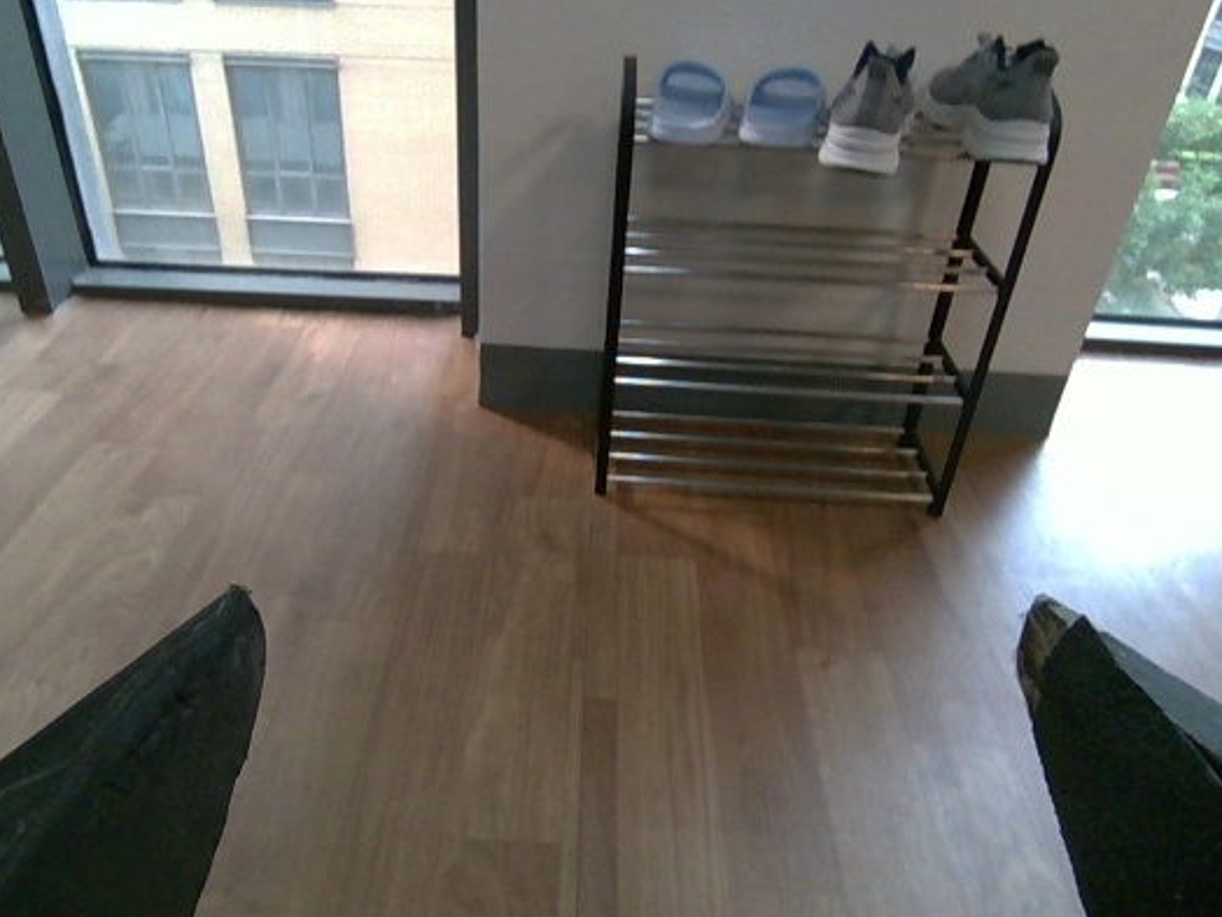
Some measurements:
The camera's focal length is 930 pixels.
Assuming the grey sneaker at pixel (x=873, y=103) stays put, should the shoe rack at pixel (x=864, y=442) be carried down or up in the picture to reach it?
up
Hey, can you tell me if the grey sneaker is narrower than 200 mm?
yes
